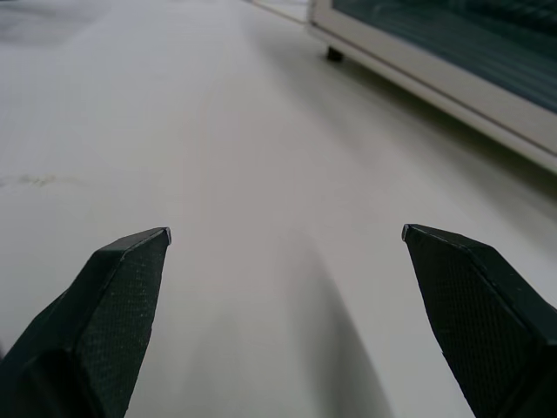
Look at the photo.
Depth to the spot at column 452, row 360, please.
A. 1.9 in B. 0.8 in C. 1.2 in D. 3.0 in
D. 3.0 in
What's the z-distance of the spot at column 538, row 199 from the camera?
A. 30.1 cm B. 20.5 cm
B. 20.5 cm
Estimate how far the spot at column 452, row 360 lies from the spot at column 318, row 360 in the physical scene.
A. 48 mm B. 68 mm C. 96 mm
A. 48 mm
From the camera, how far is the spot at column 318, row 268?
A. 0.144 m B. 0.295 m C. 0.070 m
A. 0.144 m
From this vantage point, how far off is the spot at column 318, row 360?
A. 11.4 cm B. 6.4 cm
A. 11.4 cm
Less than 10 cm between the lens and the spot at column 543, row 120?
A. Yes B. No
B. No
